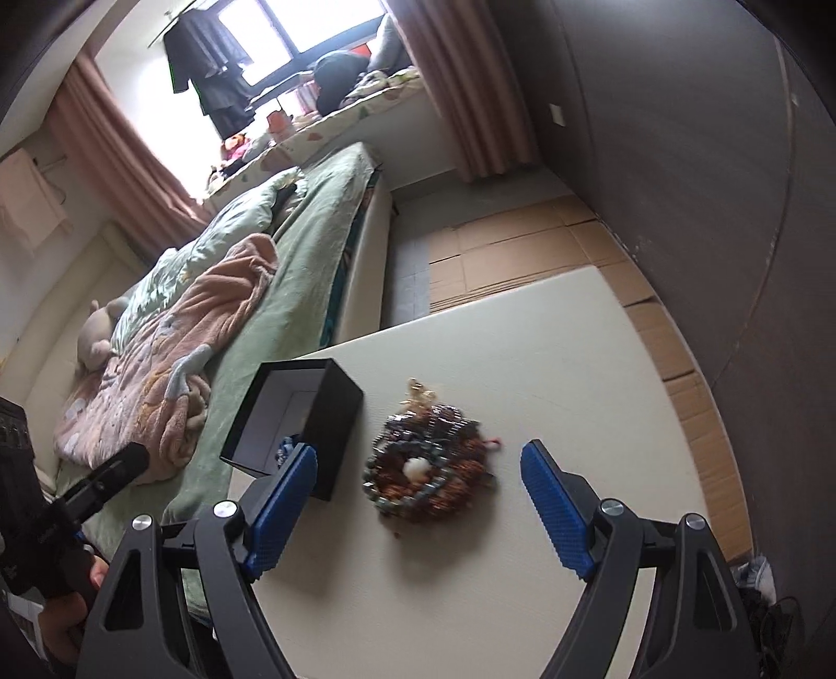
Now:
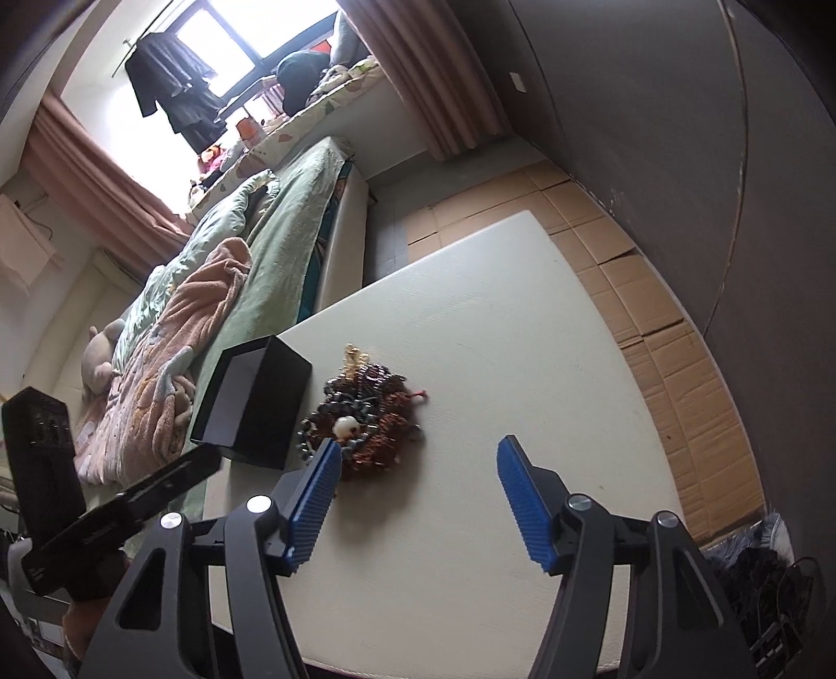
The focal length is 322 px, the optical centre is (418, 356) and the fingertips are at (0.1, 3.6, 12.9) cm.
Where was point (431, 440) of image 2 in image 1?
[506, 487]
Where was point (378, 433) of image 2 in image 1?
[454, 478]
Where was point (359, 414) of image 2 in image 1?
[429, 456]
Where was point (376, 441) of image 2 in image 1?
[456, 487]
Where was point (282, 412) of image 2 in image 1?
[332, 441]
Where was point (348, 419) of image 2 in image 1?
[421, 461]
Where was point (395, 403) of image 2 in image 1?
[473, 450]
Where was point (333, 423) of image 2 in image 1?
[402, 464]
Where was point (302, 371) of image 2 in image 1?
[354, 399]
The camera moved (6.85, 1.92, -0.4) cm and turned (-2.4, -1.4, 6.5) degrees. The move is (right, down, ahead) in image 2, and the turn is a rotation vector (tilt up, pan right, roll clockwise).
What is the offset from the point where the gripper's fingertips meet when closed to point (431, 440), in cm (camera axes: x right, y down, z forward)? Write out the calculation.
Match in image 1: (506, 487)
Lens distortion: too large to triangulate
Estimated depth: about 21.6 cm
Right of the camera = (x - centre x) * depth / focal length = (431 - 418) * 21.6 / 322 = 0.9 cm
Down from the camera = (y - centre y) * depth / focal length = (440 - 356) * 21.6 / 322 = 5.6 cm
Offset = (right, down, depth) - fingertips = (0.9, 5.6, 21.6) - (0.1, 3.6, 12.9) = (0.8, 2.0, 8.7) cm
If I closed now, would that point be between the fingertips? no
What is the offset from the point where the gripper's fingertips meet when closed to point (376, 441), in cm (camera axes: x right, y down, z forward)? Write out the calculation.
Match in image 1: (456, 487)
Lens distortion: small
With the camera's turn undone = (456, 487) rotated by (2.4, 1.4, -6.5) degrees = (477, 467)
Parallax in x = 477 - 376 = 101 px
Pixels from centre = 477 - 418 = 59 px
Depth = (focal length * move right - pixels from centre * move ahead) / parallax = (322 * 6.85 - 59 * (-0.4)) / 101 = (2205.7 - (-23.6)) / 101 = 2229.3 / 101 = 22.1 cm
Right of the camera: about -2.9 cm
Down from the camera: about 6.0 cm
Offset = (right, down, depth) - fingertips = (-2.9, 6.0, 22.1) - (0.1, 3.6, 12.9) = (-3.0, 2.4, 9.2) cm
If I closed now, would that point be between the fingertips? no
